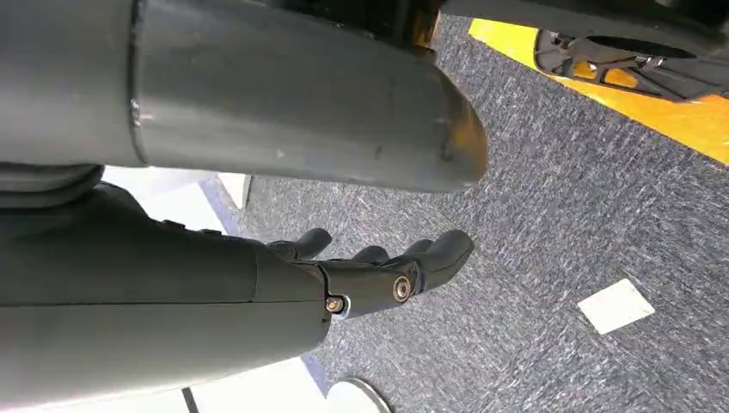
Could you estimate how far the point at 504,311 is from the camera? I need it in centimetres. -> The point at 504,311 sits about 64.9 centimetres away.
I'd like to know which is nearer the camera: the point at 449,370 or the point at 711,165. -> Looks like the point at 711,165.
Please tell me whether the point at 700,107 or the point at 499,300 is farther from the camera. -> The point at 499,300, I'd say.
Compare the depth of the point at 682,142 and the point at 352,343. Which is farther? -> My answer is the point at 352,343.
